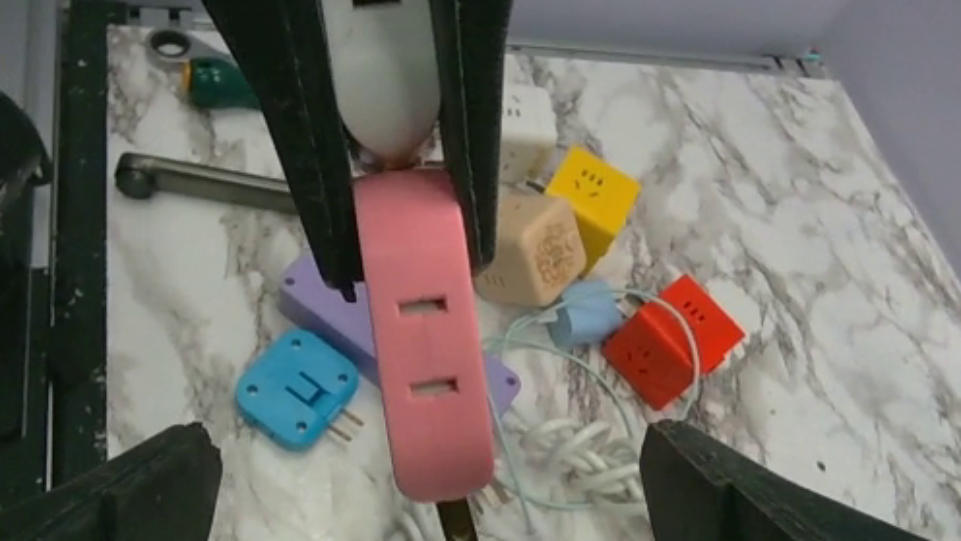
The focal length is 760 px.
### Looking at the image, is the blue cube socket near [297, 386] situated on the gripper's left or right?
left

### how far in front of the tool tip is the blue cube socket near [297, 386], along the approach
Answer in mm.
187

